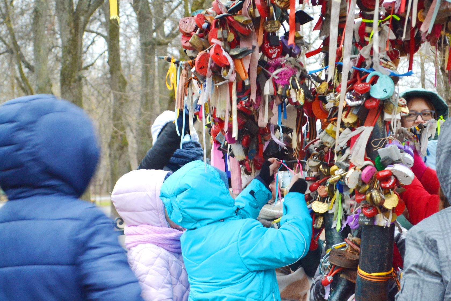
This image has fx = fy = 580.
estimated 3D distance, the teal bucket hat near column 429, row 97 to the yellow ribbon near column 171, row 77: 116 centimetres
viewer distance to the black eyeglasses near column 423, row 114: 255 centimetres
